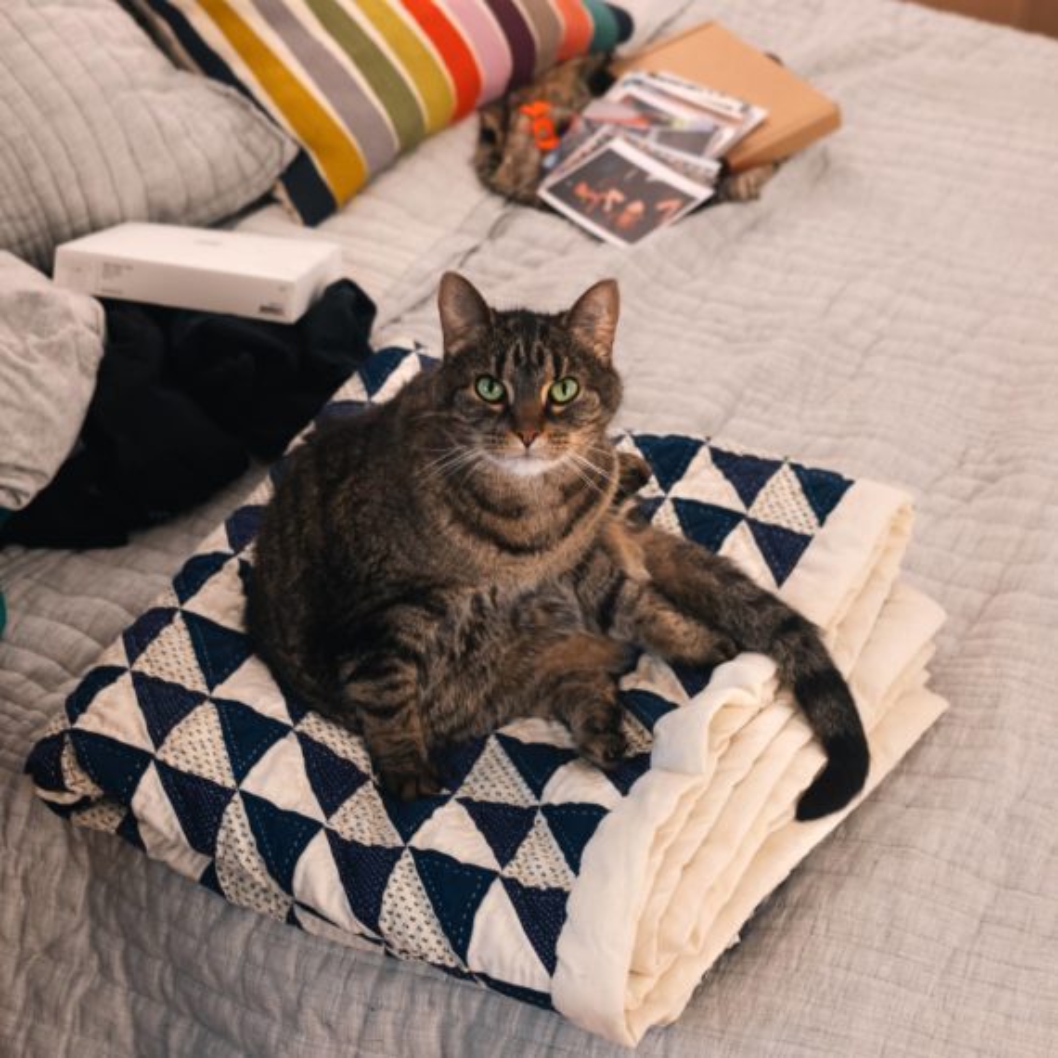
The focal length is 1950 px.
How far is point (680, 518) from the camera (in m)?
1.344
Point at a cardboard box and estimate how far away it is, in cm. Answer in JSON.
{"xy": [199, 270], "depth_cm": 150.7}
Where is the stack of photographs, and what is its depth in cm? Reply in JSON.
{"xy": [645, 154], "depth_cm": 178.8}
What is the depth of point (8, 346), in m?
1.366
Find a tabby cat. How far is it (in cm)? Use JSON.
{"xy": [503, 563], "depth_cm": 125.1}
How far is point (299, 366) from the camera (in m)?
1.522
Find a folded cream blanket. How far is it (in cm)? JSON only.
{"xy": [511, 795], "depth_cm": 119.3}
